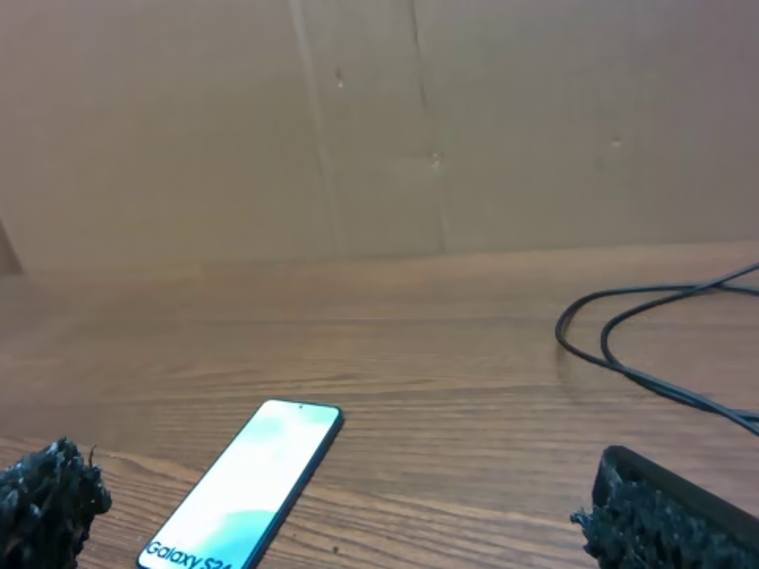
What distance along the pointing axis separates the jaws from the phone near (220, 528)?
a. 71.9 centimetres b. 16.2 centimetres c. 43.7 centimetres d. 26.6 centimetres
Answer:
b
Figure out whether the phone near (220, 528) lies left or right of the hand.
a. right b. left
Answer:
b
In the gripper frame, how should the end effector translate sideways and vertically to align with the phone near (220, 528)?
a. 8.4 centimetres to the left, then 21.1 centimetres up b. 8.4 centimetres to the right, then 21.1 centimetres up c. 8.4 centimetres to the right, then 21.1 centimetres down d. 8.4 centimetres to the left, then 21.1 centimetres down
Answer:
d
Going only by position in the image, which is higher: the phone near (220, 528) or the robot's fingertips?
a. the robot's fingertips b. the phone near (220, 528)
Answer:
a
